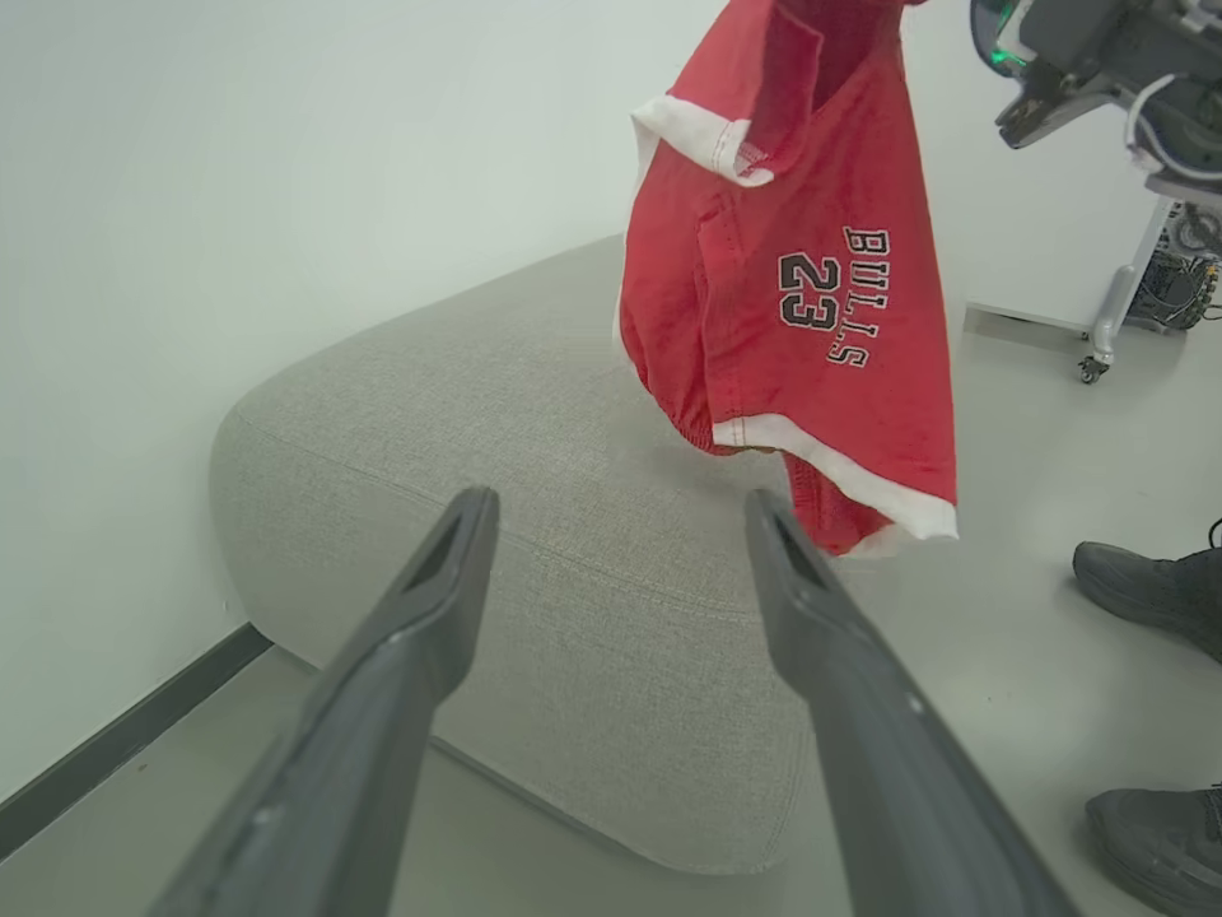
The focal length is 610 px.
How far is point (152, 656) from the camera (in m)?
0.574
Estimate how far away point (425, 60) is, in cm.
64.1
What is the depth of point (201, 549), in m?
0.590
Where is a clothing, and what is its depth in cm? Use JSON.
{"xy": [779, 301], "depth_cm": 29.1}
